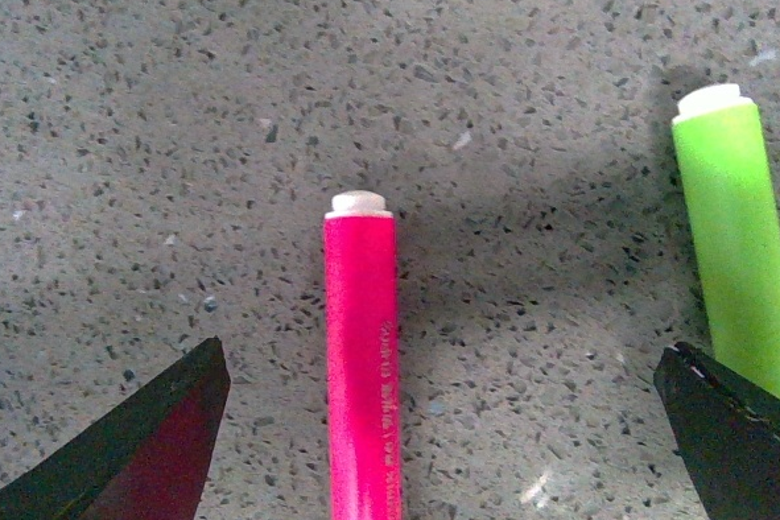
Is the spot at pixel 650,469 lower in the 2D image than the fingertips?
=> yes
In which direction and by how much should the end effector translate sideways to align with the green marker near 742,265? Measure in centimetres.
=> right by 6
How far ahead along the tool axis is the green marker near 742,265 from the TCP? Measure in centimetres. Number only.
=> 1
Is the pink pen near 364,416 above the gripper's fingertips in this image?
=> no
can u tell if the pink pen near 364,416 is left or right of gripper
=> left
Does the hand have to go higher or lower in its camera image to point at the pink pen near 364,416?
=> down
